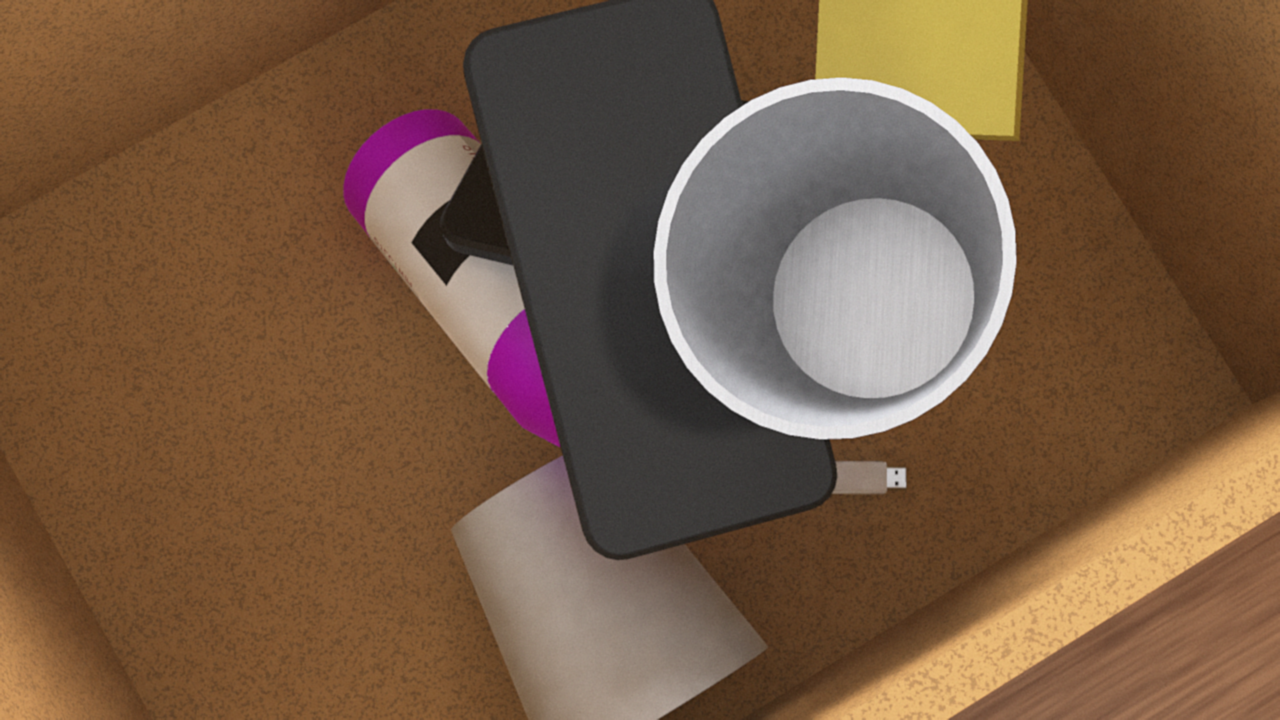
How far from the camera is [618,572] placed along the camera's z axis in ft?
2.050

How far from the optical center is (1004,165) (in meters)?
0.726

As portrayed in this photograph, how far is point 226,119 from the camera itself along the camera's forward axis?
28.18 inches

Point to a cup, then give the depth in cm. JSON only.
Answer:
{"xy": [595, 610], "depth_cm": 62.1}

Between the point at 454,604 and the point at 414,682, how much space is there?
1.13 inches

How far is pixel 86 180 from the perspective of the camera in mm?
710

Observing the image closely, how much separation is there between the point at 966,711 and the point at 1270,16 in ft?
0.848

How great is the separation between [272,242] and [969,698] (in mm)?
329

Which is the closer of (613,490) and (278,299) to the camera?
(613,490)

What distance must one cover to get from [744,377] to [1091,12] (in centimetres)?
21.5

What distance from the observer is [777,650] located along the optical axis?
694 millimetres

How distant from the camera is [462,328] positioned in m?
0.639

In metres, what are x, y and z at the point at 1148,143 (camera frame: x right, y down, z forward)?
(0.166, -0.071, 0.678)

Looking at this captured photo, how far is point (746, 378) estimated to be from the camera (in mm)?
528

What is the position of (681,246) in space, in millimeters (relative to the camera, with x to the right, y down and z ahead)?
(10, -28, 520)

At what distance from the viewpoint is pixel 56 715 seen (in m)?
0.551

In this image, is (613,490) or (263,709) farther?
(263,709)

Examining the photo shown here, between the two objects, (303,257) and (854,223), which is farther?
(303,257)
